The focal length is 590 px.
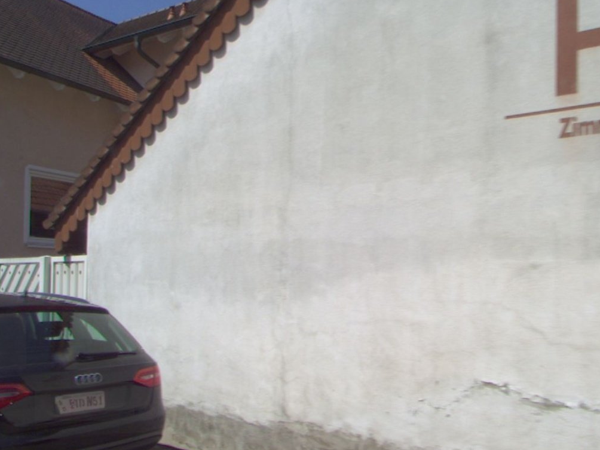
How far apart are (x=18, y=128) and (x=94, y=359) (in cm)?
827

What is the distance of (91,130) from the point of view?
12.4 m

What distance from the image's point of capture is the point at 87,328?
5389 millimetres

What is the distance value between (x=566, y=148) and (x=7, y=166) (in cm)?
1021

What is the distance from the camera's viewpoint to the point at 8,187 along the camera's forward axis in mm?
11034

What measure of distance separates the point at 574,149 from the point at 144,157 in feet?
13.5

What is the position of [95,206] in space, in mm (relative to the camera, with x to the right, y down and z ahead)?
(-2137, -171, 6510)

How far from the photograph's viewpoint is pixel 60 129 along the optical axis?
469 inches

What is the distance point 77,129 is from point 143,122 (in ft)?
22.6

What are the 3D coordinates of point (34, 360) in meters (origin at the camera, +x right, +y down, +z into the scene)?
(-2.04, 1.02, 4.73)

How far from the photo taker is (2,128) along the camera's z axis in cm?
1107

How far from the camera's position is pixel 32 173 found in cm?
1149

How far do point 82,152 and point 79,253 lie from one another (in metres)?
5.59

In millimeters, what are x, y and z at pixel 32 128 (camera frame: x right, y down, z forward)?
(-4845, -1670, 11473)

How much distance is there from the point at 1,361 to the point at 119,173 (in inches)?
87.1

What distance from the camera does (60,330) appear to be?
504 centimetres

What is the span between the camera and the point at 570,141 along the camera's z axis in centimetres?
338

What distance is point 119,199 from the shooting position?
6287mm
